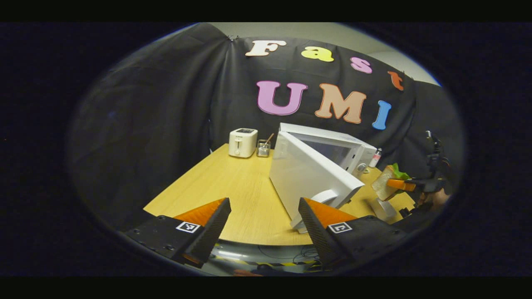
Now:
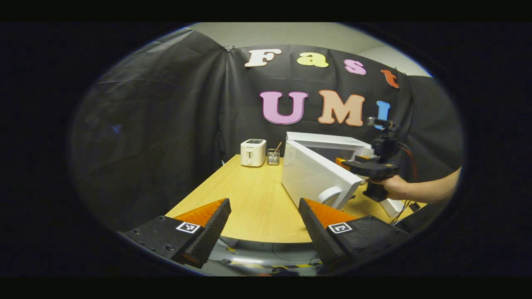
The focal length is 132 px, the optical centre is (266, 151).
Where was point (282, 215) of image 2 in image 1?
[268, 213]
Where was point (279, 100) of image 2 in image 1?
[277, 90]
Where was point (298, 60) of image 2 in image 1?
[303, 52]
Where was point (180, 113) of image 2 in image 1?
[170, 98]
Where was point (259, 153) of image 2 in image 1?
[249, 143]
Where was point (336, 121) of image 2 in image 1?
[333, 116]
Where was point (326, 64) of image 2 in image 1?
[332, 59]
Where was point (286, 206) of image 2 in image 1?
[272, 202]
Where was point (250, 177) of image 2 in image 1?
[237, 168]
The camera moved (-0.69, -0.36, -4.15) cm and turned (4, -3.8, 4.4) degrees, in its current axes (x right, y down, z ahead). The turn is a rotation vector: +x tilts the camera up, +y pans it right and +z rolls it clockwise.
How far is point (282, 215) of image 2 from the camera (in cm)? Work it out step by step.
In image 1: (268, 213)
Lens distortion: too large to triangulate
Estimated depth ≈ 38.2 cm
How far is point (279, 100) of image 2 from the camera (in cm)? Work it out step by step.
In image 1: (277, 90)
Lens distortion: too large to triangulate
Estimated depth ≈ 82.8 cm
